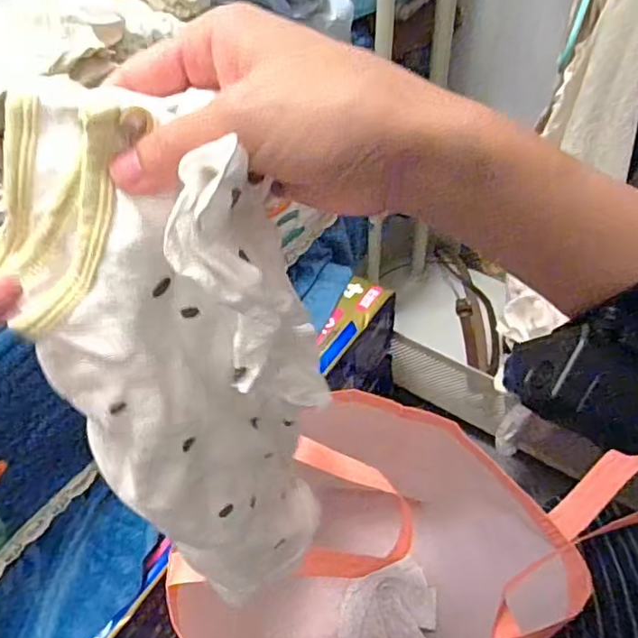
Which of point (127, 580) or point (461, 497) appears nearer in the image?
point (127, 580)

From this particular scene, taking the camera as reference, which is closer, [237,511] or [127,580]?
[237,511]

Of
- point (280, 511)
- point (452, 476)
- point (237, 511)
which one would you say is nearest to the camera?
point (237, 511)

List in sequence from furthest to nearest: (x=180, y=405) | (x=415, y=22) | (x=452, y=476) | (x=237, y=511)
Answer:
(x=415, y=22) → (x=452, y=476) → (x=237, y=511) → (x=180, y=405)

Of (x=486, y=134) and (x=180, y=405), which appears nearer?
(x=486, y=134)

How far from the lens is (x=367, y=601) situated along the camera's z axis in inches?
28.60

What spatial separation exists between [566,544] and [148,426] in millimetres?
404

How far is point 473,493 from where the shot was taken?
2.089 ft

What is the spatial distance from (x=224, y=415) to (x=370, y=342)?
47.9cm

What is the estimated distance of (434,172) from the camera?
19.8cm

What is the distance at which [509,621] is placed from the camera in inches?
18.42

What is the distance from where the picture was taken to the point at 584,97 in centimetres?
39.8

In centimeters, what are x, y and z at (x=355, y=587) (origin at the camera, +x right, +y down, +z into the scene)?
(4.6, 34.2, 74.3)

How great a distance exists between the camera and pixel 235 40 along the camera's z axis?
7.57 inches

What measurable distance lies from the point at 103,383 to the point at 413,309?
823 mm

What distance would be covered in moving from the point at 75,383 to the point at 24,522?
14.97 inches

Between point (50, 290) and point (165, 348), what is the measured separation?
0.168 feet

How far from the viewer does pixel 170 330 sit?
24.8cm

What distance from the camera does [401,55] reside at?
76.4 centimetres

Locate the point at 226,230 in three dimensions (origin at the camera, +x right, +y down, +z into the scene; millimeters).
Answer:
(-32, -31, 204)

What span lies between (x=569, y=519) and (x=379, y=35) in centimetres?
52.0

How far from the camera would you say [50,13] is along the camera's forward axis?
0.434m

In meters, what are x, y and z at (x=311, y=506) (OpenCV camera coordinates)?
(-0.005, 0.142, 0.442)
